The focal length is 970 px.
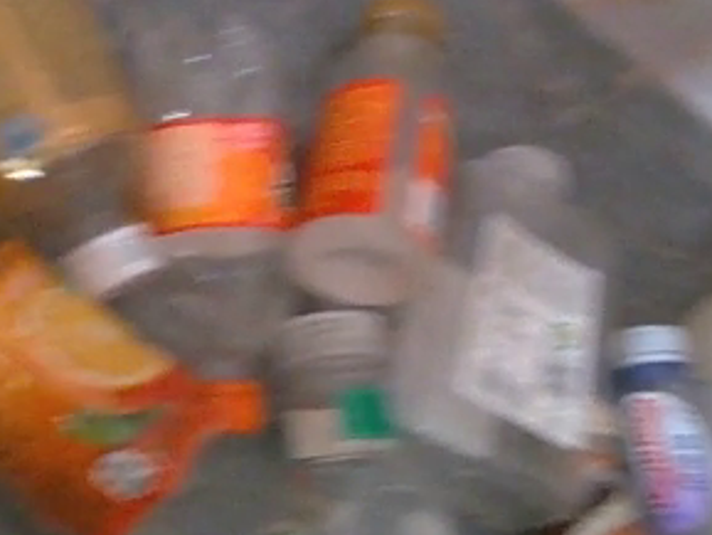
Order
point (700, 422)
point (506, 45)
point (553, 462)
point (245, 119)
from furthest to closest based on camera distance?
point (506, 45) > point (700, 422) > point (553, 462) > point (245, 119)

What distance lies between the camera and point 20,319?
27.8 cm

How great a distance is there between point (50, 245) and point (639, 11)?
41.6 cm

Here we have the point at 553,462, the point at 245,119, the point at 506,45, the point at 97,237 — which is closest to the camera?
the point at 97,237

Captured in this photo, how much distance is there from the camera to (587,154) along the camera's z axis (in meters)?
0.550

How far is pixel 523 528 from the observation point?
1.321 ft

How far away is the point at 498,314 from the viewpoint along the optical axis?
0.395 metres

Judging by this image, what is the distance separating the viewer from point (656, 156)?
58.6 centimetres

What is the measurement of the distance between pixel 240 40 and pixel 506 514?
0.212m

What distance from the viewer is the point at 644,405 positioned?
441 mm

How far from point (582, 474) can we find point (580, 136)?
22.8 cm

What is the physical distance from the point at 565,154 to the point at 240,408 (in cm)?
27.6

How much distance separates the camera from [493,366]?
1.260 feet

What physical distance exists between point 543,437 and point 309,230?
0.396ft

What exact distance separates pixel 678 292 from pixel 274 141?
29.1 centimetres

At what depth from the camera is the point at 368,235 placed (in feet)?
1.178

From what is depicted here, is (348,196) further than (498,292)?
No

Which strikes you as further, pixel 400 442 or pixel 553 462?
pixel 553 462

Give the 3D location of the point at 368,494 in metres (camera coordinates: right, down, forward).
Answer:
(0.004, 0.075, 0.333)

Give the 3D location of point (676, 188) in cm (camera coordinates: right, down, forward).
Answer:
(18.9, -4.8, 58.5)

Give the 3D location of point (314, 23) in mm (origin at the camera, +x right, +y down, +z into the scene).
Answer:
(-21, -120, 468)

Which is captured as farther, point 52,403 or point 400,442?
point 400,442

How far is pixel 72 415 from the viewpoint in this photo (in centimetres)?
27.7
